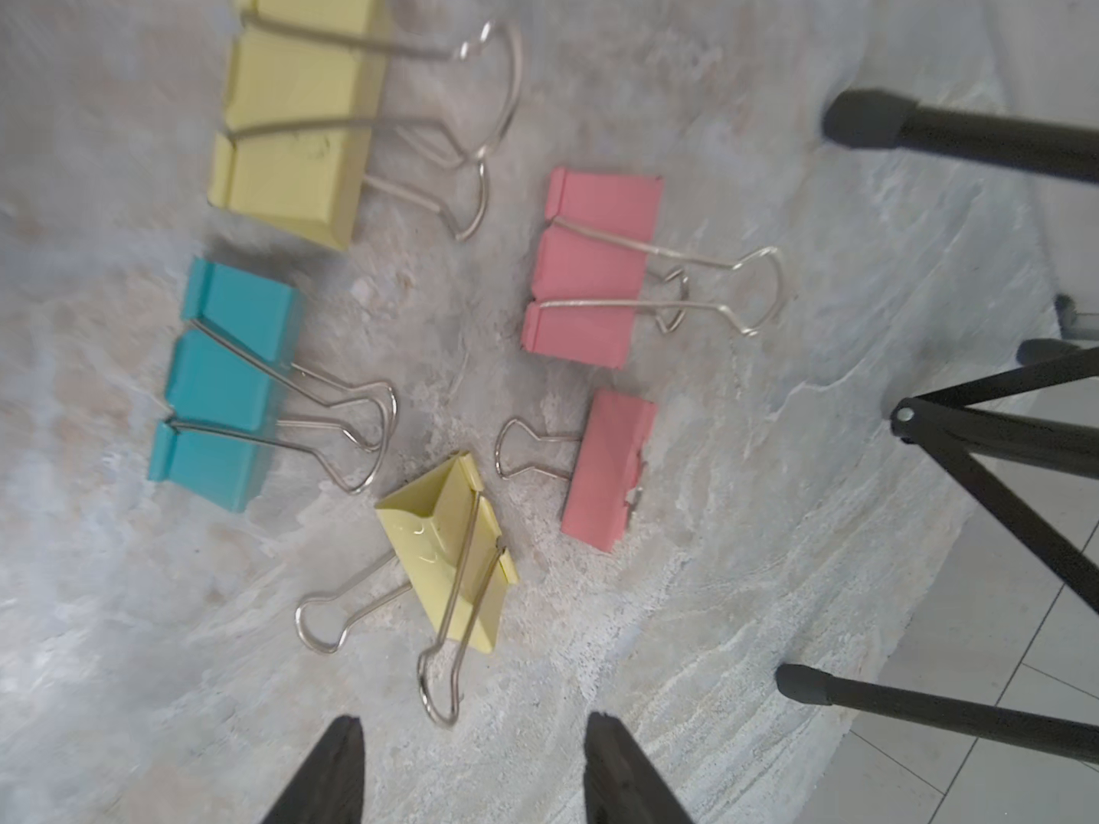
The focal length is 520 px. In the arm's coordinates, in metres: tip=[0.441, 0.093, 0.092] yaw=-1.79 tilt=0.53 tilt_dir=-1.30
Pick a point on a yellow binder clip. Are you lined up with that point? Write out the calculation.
Yellow binder clip: at (314, 48)
Going straight down, the gripper lands at: (362, 565)
Gap right in the image ~ -0.012 m
Gap up in the image ~ 0.122 m
Image right, in the arm's axes = (cos(yaw), sin(yaw)) = (cos(-1.79), sin(-1.79)) = (-0.217, -0.976)
Image up, in the arm's axes = (-sin(yaw), cos(yaw)) = (0.976, -0.217)
Move = gap right * image right + gap up * image up = -0.012 * (-0.217, -0.976) + 0.122 * (0.976, -0.217) = (0.122, -0.015) m
New position = tip + move = (0.441, 0.093) + (0.122, -0.015) = (0.563, 0.078) m
Length of the move = sqrt(0.122**2 + (-0.015)**2) = 0.123 m
Lined up (within 0.02 m)? 0.123 >= 0.02, so no
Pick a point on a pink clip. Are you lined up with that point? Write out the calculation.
Pink clip: at (584, 269)
Going straight down, the gripper lands at: (362, 565)
Gap right in the image ~ 0.066 m
Gap up in the image ~ 0.084 m
Image right, in the arm's axes = (cos(yaw), sin(yaw)) = (cos(-1.79), sin(-1.79)) = (-0.217, -0.976)
Image up, in the arm's axes = (-sin(yaw), cos(yaw)) = (0.976, -0.217)
Move = gap right * image right + gap up * image up = 0.066 * (-0.217, -0.976) + 0.084 * (0.976, -0.217) = (0.068, -0.083) m
New position = tip + move = (0.441, 0.093) + (0.068, -0.083) = (0.509, 0.010) m
Length of the move = sqrt(0.068**2 + (-0.083)**2) = 0.107 m
Lined up (within 0.02 m)? 0.107 >= 0.02, so no
